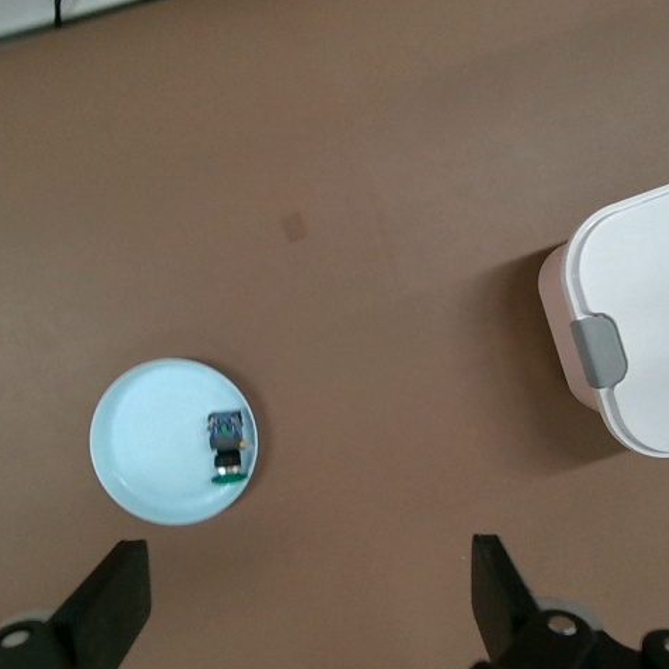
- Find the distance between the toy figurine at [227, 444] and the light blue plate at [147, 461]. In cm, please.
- Best guess: 10.4 cm.
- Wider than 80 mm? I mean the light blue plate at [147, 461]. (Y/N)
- Y
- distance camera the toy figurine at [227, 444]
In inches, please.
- Approximately 23.3 in.
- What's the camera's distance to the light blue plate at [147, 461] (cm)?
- I'd say 61.9 cm.
